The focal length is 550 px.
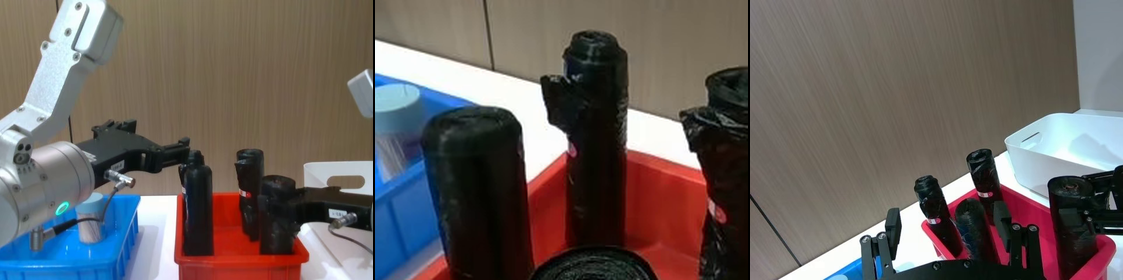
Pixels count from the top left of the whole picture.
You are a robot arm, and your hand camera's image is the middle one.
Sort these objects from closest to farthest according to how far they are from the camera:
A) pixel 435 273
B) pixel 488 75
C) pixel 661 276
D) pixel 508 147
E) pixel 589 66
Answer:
pixel 508 147, pixel 435 273, pixel 589 66, pixel 661 276, pixel 488 75

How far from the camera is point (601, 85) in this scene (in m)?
0.324

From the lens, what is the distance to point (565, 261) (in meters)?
0.150

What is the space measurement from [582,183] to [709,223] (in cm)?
9.1

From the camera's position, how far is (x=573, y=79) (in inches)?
12.89

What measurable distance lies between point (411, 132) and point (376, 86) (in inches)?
3.54

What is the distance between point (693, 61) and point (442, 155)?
35.3 cm

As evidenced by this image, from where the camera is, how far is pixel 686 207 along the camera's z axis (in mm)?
375

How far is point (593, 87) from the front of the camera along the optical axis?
1.064ft

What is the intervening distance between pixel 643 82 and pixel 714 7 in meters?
0.112

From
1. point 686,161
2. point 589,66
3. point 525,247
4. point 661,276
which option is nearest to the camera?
point 525,247

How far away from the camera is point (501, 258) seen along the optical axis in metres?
0.264

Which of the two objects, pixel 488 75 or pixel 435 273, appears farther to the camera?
pixel 488 75

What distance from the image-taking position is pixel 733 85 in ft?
0.904

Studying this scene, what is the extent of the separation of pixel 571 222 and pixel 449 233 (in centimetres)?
14.0

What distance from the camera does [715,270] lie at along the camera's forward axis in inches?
12.22

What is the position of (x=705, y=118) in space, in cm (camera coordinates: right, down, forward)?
(7.2, -1.0, 26.9)

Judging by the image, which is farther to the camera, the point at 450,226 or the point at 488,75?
the point at 488,75

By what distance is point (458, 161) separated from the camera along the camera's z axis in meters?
0.236

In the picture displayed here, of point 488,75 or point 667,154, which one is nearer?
point 667,154

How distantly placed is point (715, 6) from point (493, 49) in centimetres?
28.9

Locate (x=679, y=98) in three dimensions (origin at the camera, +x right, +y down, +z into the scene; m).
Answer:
(0.121, -0.041, 0.558)

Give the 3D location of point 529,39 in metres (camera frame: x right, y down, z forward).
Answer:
(-0.036, -0.115, 0.637)
